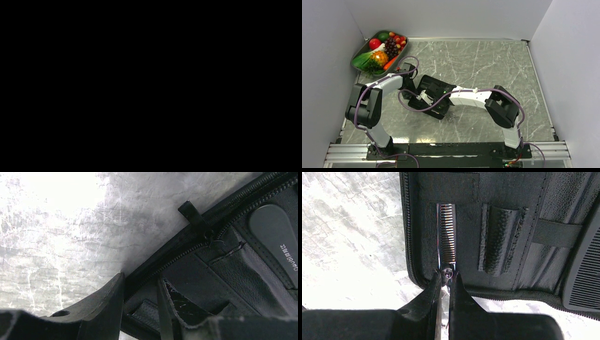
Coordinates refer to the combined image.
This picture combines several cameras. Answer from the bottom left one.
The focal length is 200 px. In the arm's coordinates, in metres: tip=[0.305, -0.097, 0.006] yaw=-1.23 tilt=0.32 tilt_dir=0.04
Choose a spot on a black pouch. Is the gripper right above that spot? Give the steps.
Black pouch: at (230, 284)
Going straight down, the gripper lands at: (141, 278)
Gap right in the image: about 0.073 m
Gap up in the image: about -0.011 m
Image right, in the arm's axes = (cos(yaw), sin(yaw)) = (cos(-1.23), sin(-1.23)) = (0.334, -0.942)
Image up, in the arm's axes = (-sin(yaw), cos(yaw)) = (0.942, 0.334)
Move = gap right * image right + gap up * image up = 0.073 * (0.334, -0.942) + (-0.011) * (0.942, 0.334) = (0.014, -0.072) m
New position = tip + move = (0.305, -0.097) + (0.014, -0.072) = (0.319, -0.169) m
Length of the move = sqrt(0.014^2 + (-0.072)^2) = 0.073 m
Lined up (within 0.02 m)? 0.073 >= 0.02, so no
